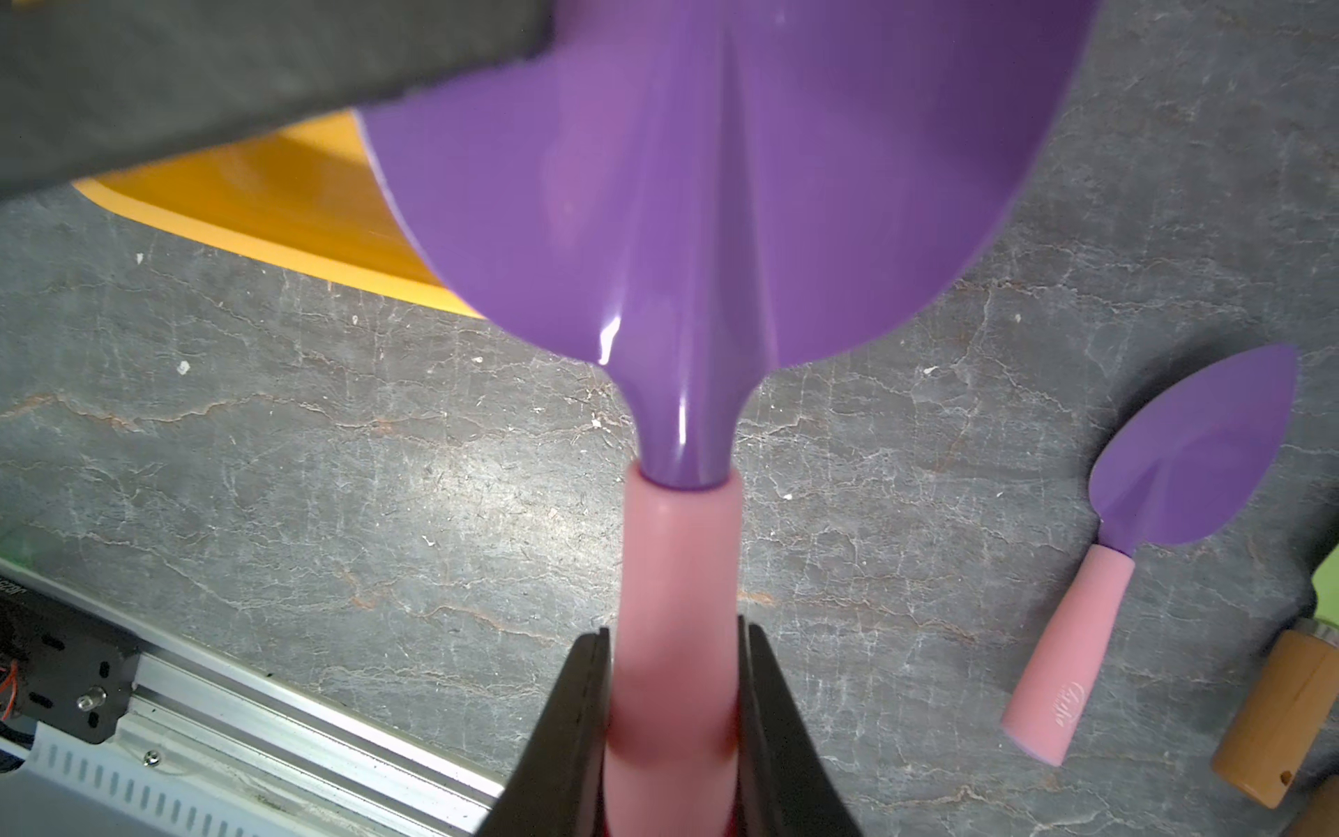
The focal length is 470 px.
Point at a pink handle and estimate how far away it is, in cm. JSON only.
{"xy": [1048, 702], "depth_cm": 22.7}
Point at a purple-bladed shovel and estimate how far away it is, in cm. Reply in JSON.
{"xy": [1178, 472], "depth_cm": 23.3}
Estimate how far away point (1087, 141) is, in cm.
22.5
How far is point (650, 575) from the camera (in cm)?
6.9
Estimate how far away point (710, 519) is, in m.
0.068
